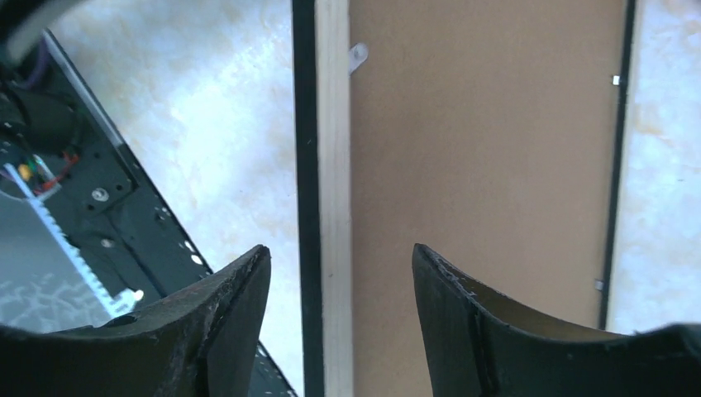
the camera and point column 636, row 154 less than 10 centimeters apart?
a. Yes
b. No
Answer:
b
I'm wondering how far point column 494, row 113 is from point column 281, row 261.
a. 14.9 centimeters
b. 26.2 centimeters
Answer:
b
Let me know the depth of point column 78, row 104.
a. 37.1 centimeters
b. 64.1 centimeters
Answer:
a
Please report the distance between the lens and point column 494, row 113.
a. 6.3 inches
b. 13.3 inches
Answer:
b
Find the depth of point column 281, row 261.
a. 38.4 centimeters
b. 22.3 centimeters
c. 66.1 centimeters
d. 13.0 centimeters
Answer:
a
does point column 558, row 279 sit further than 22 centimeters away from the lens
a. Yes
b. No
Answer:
a
